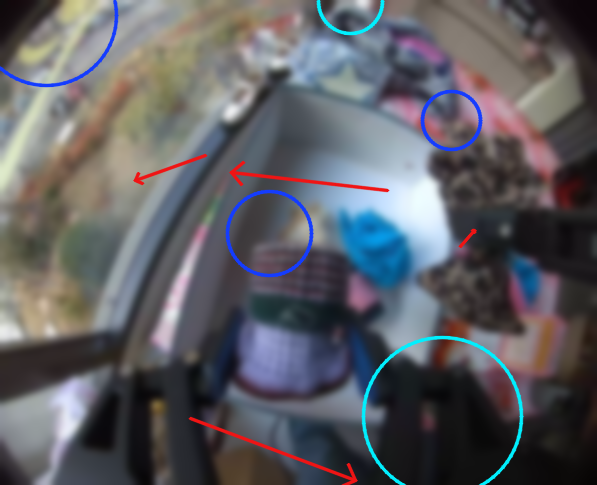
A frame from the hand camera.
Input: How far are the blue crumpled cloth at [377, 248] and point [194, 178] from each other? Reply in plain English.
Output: It comes to 62.4 centimeters.
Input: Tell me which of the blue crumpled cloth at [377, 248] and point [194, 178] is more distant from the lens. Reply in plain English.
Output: Point [194, 178] is further.
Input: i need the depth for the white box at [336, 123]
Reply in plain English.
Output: About 22.4 centimeters from the camera.
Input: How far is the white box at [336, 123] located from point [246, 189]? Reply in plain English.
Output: The distance is about 12.5 centimeters.
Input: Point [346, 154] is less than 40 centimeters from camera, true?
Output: Yes.
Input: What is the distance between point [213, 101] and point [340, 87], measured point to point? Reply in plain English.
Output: Best guess: 62.3 centimeters.
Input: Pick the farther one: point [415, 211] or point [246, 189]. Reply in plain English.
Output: That would be point [415, 211].
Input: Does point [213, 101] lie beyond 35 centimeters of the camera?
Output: Yes.
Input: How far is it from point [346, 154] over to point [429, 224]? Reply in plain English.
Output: It comes to 13.6 centimeters.
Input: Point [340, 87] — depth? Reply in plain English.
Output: 28.2 centimeters.
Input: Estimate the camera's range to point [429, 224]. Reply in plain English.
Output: Close to 21.8 centimeters.
